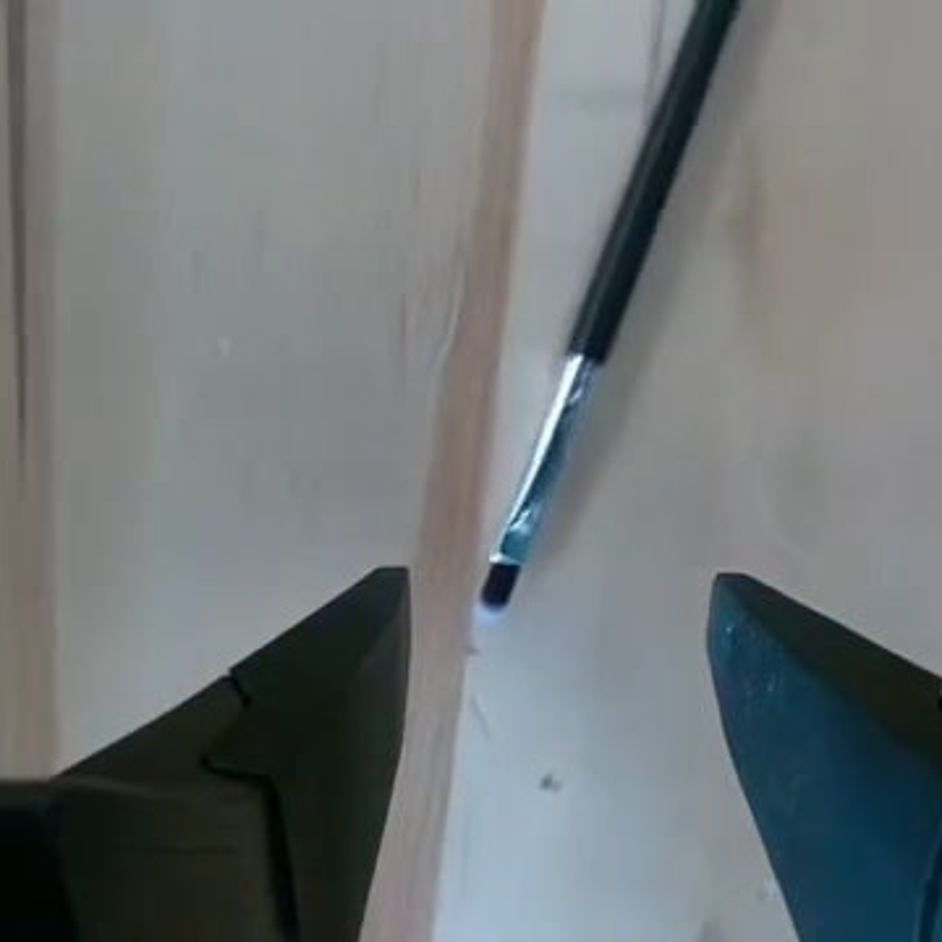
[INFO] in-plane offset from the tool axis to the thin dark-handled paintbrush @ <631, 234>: Right 0.8 centimetres / up 4.7 centimetres
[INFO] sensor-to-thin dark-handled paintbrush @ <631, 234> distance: 11.3 centimetres
